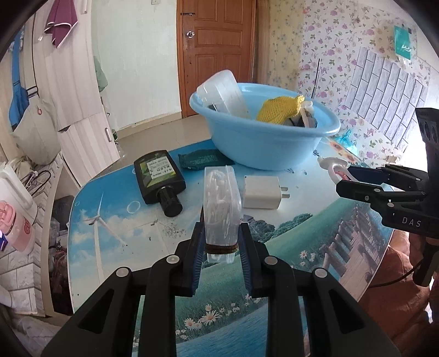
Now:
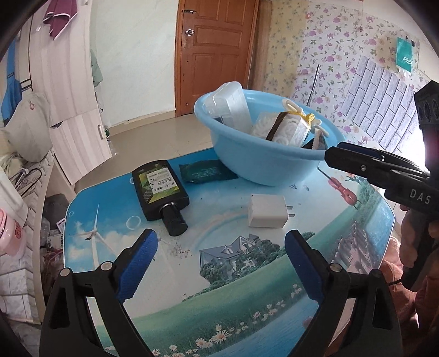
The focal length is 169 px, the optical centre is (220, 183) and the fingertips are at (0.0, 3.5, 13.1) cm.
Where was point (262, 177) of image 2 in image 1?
[258, 161]
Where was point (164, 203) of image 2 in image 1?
[160, 186]
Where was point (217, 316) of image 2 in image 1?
[208, 295]
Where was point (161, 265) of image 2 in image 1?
[156, 244]
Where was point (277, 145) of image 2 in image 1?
[268, 125]
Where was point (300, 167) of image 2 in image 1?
[295, 149]
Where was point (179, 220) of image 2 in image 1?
[174, 201]
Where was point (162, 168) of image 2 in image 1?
[161, 157]
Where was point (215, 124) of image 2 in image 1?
[207, 111]
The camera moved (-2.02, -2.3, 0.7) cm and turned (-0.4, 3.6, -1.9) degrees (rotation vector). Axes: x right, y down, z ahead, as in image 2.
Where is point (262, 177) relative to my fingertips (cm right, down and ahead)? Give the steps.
In image 1: (258, 161)
Lens distortion: small
Corrected for the turn = (258, 161) rotated by (0.4, -3.6, 1.9) degrees = (248, 161)
Parallax in y = 161 - 177 = -16 px
Pixels from centre = 161 - 183 = -22 px
Depth = (focal length · move down - pixels from centre · move ahead) / parallax = (169 · (-2.3) - (-22) · 0.7) / (-16) = (-388.7 - (-15.4)) / (-16) = -373.3 / (-16) = 23.3 cm
Right of the camera = (x - centre x) · depth / focal length = (262 - 220) · 23.3 / 169 = 5.8 cm
Down from the camera = (y - centre y) · depth / focal length = (177 - 183) · 23.3 / 169 = -0.8 cm
Offset = (right, down, depth) - fingertips = (5.8, -0.8, 23.3) - (0.0, 3.5, 13.1) = (5.8, -4.3, 10.2) cm
Between the fingers? no
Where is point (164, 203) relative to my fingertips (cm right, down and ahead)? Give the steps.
In image 1: (160, 186)
Lens distortion: small
Corrected for the turn = (160, 186) rotated by (0.4, -3.6, 1.9) degrees = (148, 183)
Parallax in y = 183 - 203 = -20 px
Pixels from centre = 183 - 183 = 0 px
Depth = (focal length · move down - pixels from centre · move ahead) / parallax = (169 · (-2.3) - 0 · 0.7) / (-20) = (-388.7 - 0) / (-20) = -388.7 / (-20) = 19.4 cm
Right of the camera ≈ -6.8 cm
Down from the camera ≈ 2.3 cm
Offset = (right, down, depth) - fingertips = (-6.8, 2.3, 19.4) - (0.0, 3.5, 13.1) = (-6.8, -1.2, 6.3) cm
Between the fingers? no
